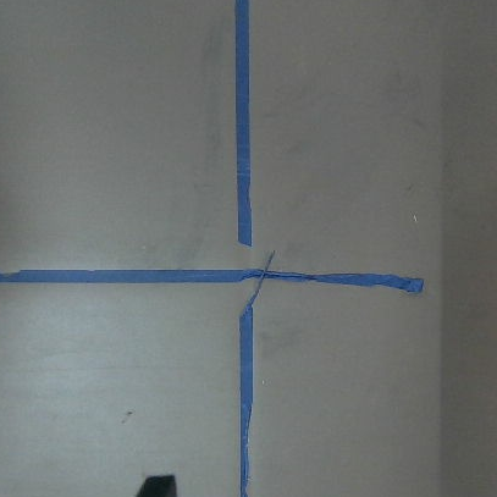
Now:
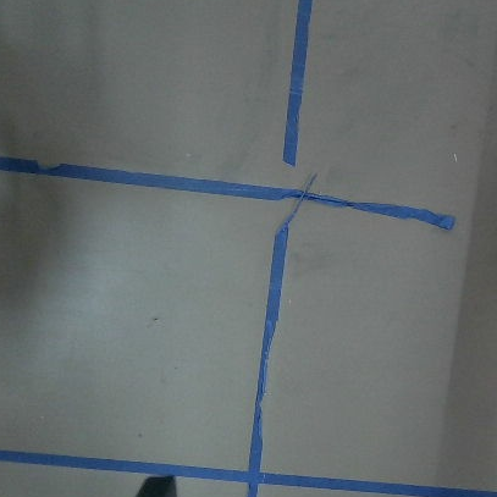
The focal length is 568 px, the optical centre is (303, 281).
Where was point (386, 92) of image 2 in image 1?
[335, 161]
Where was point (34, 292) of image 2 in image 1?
[8, 398]
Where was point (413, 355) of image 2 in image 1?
[398, 425]
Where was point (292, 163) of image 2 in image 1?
[248, 243]
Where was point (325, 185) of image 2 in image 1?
[285, 261]
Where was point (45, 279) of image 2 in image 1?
[17, 384]
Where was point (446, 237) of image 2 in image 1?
[416, 301]
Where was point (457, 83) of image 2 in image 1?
[407, 144]
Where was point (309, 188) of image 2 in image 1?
[269, 266]
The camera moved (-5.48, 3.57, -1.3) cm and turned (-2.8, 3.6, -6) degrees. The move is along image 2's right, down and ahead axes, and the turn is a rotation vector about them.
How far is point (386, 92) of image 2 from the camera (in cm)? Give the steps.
Match in image 1: (335, 161)
Lens distortion: small
Corrected for the turn = (335, 161) rotated by (2.8, -3.6, 6) degrees = (313, 134)
Shift in x = 313 - 386 = -73 px
Pixels from centre = 313 - 303 = 10 px
Depth = (focal length * move right - pixels from centre * move ahead) / shift = (568 * (-5.48) - 10 * (-1.3)) / (-73) = (-3112.64 - (-13)) / (-73) = -3099.64 / (-73) = 42.5 cm
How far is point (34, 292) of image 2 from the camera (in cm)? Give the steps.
Match in image 1: (8, 398)
Lens distortion: small
Corrected for the turn = (8, 398) rotated by (2.8, -3.6, 6) degrees = (-46, 339)
Shift in x = -46 - 34 = -80 px
Pixels from centre = -46 - 303 = -349 px
Depth = (focal length * move right - pixels from centre * move ahead) / shift = (568 * (-5.48) - (-349) * (-1.3)) / (-80) = (-3112.64 - 453.7) / (-80) = -3566.34 / (-80) = 44.6 cm
